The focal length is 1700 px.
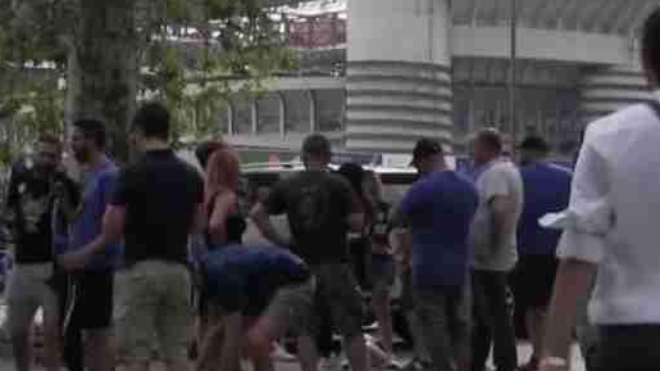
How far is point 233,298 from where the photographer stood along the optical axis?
34.3 ft

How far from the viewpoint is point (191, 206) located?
32.3 ft

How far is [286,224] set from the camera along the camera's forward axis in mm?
12436

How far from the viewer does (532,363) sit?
46.6ft

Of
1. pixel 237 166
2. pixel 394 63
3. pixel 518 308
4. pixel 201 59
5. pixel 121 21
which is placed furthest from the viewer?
pixel 394 63

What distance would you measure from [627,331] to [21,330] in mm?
8980

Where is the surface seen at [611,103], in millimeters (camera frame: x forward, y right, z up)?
(70119, 11696, 3389)

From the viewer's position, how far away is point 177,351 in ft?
32.1

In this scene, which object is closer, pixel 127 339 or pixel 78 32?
pixel 127 339

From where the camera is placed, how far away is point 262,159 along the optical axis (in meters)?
45.5

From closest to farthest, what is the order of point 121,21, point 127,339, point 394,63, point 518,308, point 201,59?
point 127,339, point 518,308, point 121,21, point 201,59, point 394,63

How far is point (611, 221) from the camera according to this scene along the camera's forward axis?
4.45 m

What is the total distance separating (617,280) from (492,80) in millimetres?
65604

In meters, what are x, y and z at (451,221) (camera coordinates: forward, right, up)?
(12.38, 0.88, -0.26)

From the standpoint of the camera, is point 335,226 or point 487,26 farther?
point 487,26

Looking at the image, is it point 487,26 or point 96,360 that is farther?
point 487,26

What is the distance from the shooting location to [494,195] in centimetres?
1230

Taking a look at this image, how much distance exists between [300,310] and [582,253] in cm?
627

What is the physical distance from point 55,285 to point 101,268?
115 cm

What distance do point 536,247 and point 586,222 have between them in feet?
27.7

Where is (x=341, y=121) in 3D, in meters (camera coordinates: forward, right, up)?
(73.24, 0.50, 2.75)

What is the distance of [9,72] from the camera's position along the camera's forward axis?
19.4 m

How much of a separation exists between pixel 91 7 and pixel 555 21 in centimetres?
5299
